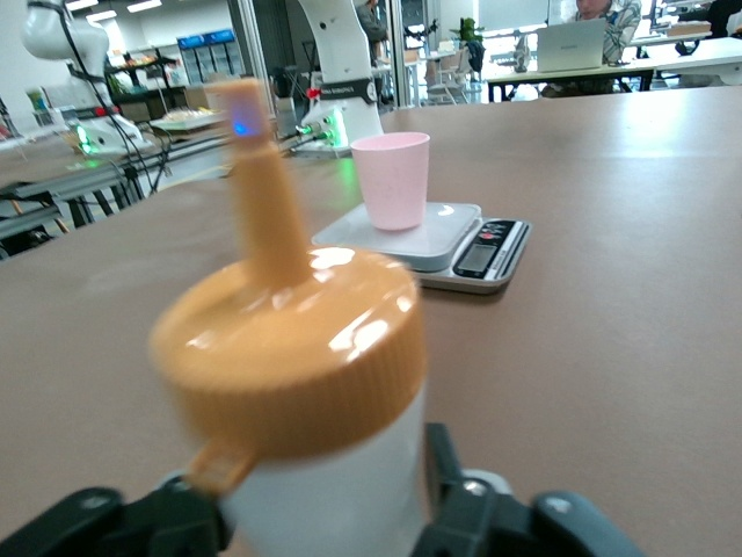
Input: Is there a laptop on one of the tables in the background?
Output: Yes, there is.
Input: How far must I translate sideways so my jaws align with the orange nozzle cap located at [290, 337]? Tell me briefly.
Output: 0.6cm left or so.
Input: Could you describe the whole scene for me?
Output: A gripper holds a squeeze bottle with an orange nozzle lid above a brown tabletop, where a pink cup rests on a digital scale. Behind it are white robot arms with glowing green lights. Further back is a bright workspace with tables, chairs and a person sitting behind a laptop.
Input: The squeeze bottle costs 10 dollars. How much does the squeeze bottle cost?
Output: 10 dollars
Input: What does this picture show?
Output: It shows a robot gripper holding an orange-topped squeeze bottle near a pink cup on a digital scale, with white robot arms and a workspace behind.
